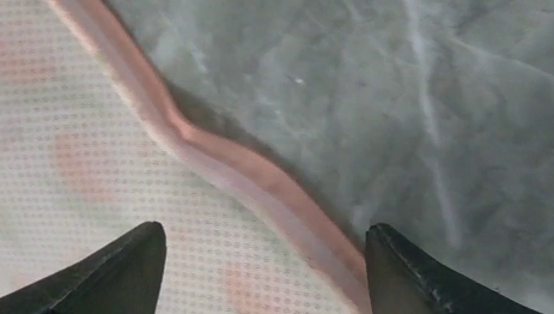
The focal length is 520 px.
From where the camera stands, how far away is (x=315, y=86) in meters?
0.151

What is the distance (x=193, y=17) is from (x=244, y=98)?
0.030 metres

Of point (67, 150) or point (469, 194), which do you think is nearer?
point (469, 194)

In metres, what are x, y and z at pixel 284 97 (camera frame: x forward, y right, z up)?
(0.155, 0.002, 0.018)

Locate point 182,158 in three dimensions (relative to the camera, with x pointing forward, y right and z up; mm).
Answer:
(168, -30, -1)

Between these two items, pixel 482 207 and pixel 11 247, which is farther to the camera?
pixel 11 247

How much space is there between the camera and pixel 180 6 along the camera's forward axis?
0.163 m

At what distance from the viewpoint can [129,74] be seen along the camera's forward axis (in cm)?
17.0

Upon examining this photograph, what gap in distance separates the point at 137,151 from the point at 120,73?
1.08 inches

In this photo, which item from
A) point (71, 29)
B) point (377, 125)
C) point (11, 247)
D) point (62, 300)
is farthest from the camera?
point (11, 247)

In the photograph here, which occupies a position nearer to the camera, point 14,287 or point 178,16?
point 178,16

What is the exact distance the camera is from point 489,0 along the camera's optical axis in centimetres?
12.8

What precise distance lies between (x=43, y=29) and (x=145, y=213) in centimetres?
7.1

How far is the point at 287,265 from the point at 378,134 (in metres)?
0.052

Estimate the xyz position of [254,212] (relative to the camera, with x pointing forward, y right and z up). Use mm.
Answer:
(164, -7, -18)

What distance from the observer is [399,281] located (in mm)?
101

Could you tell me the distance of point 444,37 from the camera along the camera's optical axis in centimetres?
13.4

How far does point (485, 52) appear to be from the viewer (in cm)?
13.1

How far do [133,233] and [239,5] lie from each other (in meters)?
0.073

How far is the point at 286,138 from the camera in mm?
158

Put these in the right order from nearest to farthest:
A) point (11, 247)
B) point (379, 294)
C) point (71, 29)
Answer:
point (379, 294), point (71, 29), point (11, 247)

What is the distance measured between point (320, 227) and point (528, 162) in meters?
0.061

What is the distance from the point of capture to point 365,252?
0.474 ft
